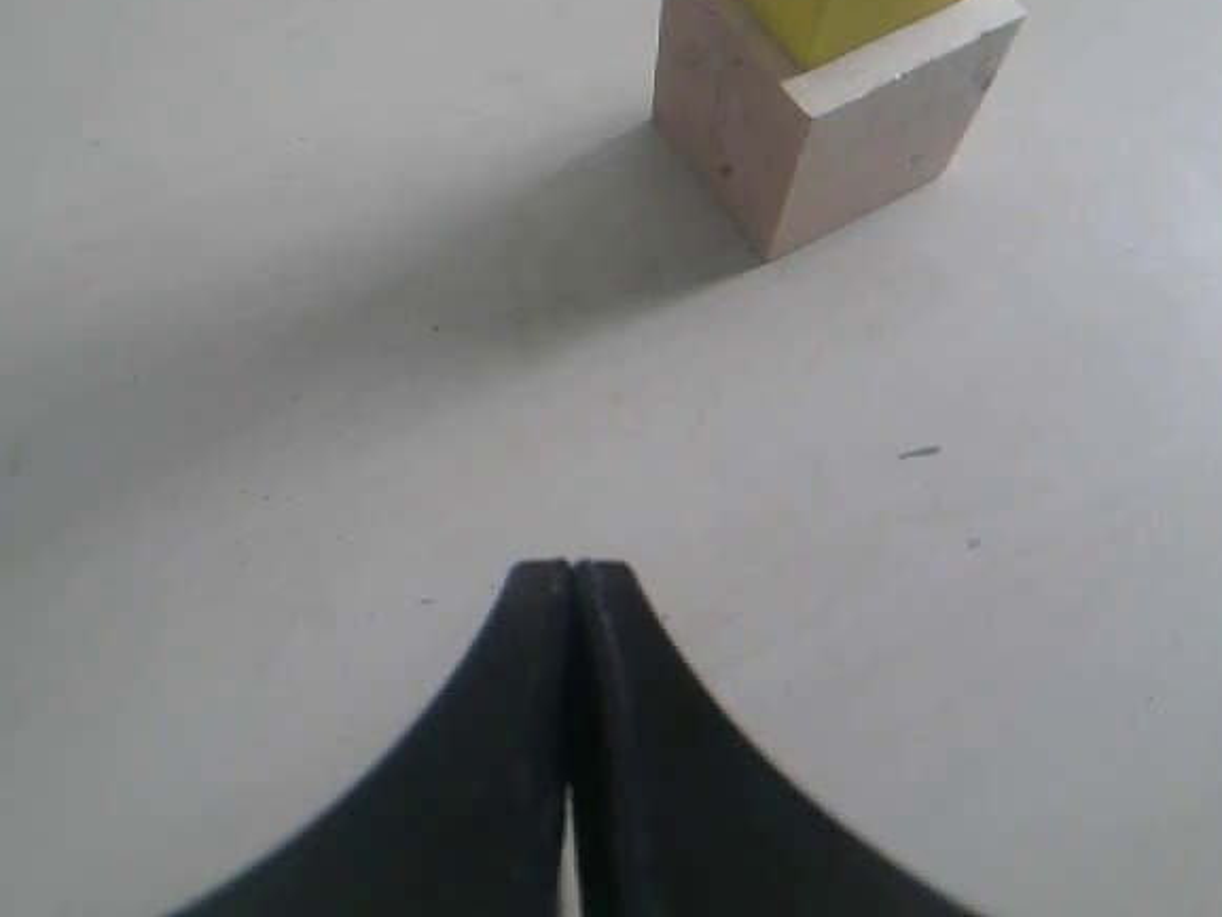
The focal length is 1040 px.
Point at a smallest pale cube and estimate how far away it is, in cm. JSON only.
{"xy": [801, 153], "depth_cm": 31.5}
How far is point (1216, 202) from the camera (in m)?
0.380
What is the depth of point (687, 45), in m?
0.347
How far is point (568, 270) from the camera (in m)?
0.369
